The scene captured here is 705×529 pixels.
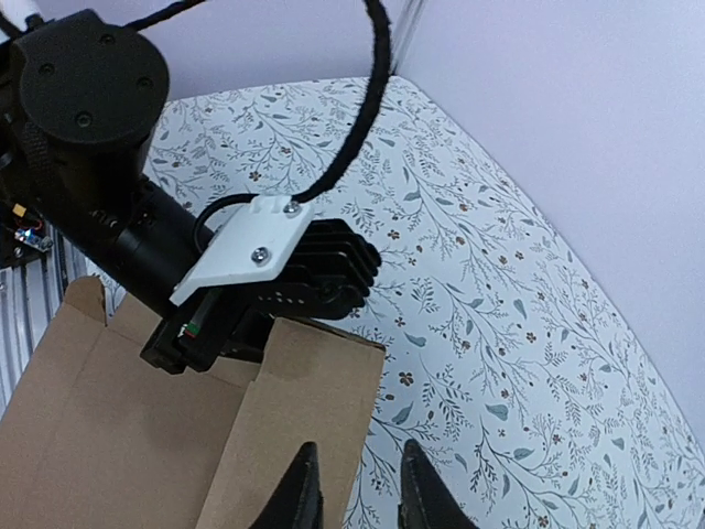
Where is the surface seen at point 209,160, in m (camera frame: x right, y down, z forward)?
(-0.206, -0.145, 0.497)

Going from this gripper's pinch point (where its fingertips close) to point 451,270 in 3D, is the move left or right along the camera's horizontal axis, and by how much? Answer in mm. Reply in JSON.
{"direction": "right", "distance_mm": 129}

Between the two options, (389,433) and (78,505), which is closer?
(78,505)

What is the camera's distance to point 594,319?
1.716 feet

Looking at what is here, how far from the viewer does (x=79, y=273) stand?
1.147 ft

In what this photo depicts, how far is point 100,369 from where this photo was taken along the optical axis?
0.962ft

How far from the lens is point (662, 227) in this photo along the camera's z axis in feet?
1.481

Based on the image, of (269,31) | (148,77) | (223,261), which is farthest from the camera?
(269,31)

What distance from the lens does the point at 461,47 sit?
0.664 meters

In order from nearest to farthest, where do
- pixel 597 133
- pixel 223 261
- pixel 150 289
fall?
pixel 223 261 < pixel 150 289 < pixel 597 133

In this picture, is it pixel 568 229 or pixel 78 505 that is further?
pixel 568 229

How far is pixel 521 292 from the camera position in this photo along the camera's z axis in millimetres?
509

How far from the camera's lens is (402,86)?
779 mm

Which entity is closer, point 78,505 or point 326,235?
point 326,235

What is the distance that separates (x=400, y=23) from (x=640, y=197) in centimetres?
61.9

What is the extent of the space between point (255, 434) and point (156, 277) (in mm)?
90

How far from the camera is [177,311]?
16.2cm

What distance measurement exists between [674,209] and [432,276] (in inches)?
15.97

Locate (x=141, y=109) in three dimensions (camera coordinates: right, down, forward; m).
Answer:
(-0.072, -0.052, 0.106)

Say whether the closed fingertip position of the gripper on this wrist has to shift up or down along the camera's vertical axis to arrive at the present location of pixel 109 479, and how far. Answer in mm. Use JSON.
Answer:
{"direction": "down", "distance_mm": 138}

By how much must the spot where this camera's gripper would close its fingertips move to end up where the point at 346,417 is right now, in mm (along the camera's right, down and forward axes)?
(-5, 22, 78)

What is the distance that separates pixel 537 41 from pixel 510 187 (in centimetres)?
28.1

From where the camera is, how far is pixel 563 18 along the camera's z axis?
46.7 cm

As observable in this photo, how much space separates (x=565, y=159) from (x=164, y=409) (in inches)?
26.94

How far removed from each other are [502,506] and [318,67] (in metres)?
0.839

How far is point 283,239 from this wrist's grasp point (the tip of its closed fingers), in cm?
7.9

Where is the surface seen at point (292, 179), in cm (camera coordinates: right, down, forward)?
(-8.7, -11.7, 51.7)
